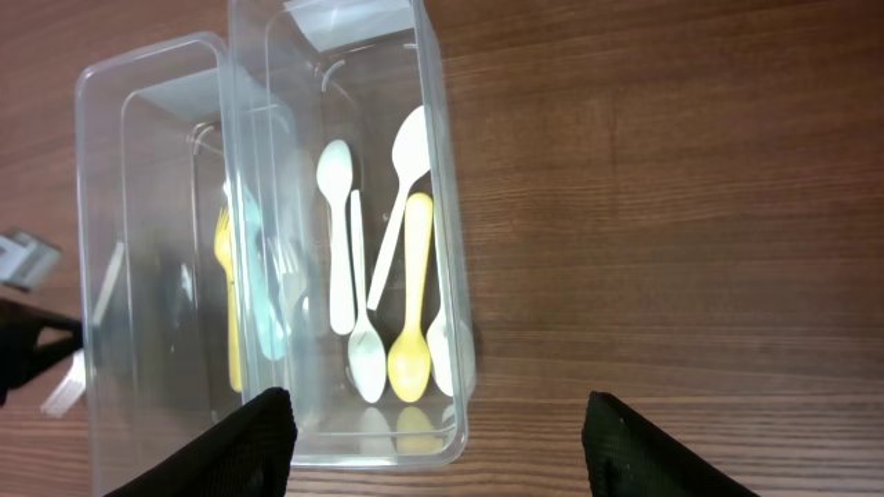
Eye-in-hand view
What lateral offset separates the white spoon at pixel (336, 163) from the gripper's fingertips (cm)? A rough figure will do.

9 to the left

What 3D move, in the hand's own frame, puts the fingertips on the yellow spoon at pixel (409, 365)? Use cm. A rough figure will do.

2 to the left, then 15 down, then 20 forward

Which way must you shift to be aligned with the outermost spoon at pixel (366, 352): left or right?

left

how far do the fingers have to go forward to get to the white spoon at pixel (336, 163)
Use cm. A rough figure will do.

29

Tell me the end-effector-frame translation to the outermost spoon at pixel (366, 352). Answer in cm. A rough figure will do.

6 to the left, then 15 down, then 21 forward

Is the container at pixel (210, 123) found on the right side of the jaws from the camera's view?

no

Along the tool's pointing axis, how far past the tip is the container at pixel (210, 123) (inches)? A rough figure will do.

14

